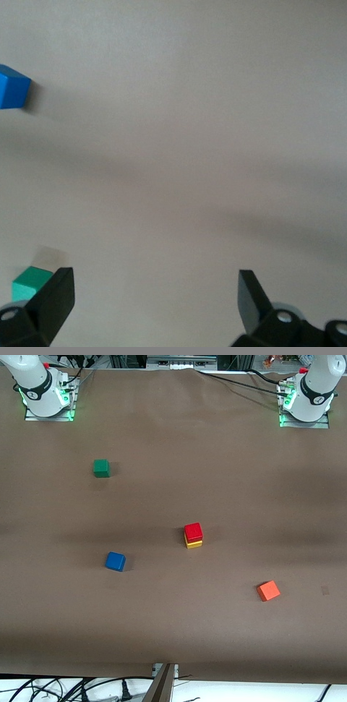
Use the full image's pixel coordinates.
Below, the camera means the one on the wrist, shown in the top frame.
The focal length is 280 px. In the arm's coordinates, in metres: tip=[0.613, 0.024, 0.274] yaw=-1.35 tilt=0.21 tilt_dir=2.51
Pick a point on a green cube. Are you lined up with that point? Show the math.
Green cube: at (31, 283)
Where the gripper would land: (197, 168)
Gap right in the image ≈ -0.290 m
Gap up in the image ≈ -0.211 m
Image right, in the arm's axes = (cos(yaw), sin(yaw)) = (cos(-1.35), sin(-1.35)) = (0.219, -0.976)
Image up, in the arm's axes = (-sin(yaw), cos(yaw)) = (0.976, 0.219)
Move = gap right × image right + gap up × image up = -0.290 × (0.219, -0.976) + (-0.211) × (0.976, 0.219) = (-0.269, 0.237) m
Goal = tip + move = (0.613, 0.024) + (-0.269, 0.237) = (0.344, 0.261) m
Distance to move = √((-0.269)² + 0.237²) = 0.359 m
Lined up (within 0.02 m)? 0.359 ≥ 0.02, so no
